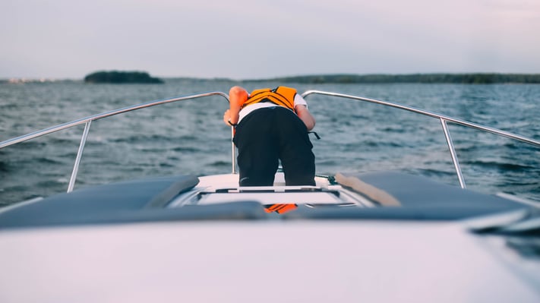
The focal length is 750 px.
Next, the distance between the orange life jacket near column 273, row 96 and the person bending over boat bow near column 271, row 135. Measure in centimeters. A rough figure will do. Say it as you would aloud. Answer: thirty-one centimetres
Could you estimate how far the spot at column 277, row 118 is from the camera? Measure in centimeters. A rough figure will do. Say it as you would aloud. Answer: four hundred three centimetres
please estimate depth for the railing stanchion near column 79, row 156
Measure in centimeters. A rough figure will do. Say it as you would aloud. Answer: four hundred three centimetres
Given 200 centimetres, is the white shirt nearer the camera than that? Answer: no
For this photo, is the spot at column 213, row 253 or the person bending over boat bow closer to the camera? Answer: the spot at column 213, row 253
